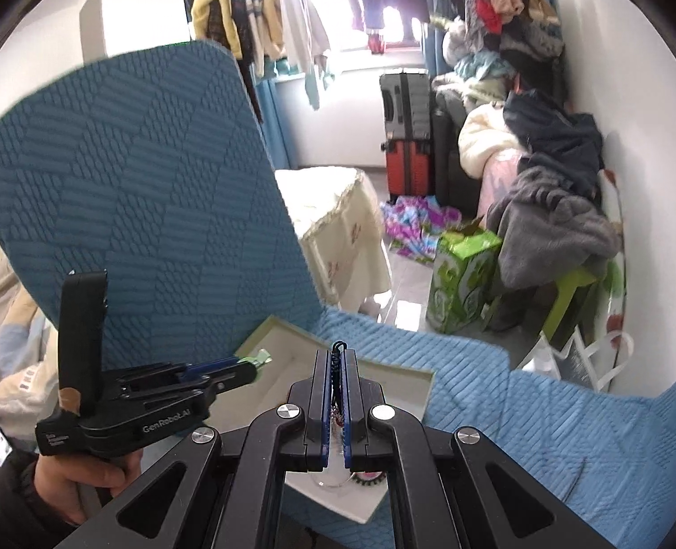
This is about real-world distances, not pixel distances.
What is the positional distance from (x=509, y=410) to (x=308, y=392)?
36.6 centimetres

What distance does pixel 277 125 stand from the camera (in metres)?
2.033

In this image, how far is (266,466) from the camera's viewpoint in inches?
2.12

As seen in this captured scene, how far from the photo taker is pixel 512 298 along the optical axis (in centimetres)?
74.5

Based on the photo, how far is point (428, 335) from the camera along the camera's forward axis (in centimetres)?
43.8

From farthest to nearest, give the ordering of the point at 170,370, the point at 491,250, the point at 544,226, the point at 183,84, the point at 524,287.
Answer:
the point at 491,250 > the point at 524,287 > the point at 544,226 > the point at 183,84 > the point at 170,370

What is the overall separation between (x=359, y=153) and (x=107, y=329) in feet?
7.345

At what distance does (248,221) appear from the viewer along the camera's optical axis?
0.345 meters

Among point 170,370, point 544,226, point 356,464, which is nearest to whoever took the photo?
point 356,464

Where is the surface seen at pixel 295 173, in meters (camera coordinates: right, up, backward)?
(-0.120, 0.290, -0.743)

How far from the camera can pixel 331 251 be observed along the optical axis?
613 mm

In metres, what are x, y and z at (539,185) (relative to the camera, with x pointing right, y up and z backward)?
(0.514, 0.235, -0.536)

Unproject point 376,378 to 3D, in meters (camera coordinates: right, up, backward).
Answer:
(0.048, -0.130, -0.326)

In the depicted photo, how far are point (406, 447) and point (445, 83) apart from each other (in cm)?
168.6

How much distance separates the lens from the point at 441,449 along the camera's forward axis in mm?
62

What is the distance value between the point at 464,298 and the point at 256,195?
69.3cm

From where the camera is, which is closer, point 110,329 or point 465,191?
point 110,329

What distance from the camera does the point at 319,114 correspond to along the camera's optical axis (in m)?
1.975

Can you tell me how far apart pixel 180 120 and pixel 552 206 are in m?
0.726

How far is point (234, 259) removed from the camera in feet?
1.099

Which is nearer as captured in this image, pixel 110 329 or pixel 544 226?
pixel 110 329

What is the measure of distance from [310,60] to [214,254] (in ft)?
3.443

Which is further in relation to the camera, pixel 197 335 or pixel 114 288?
pixel 197 335
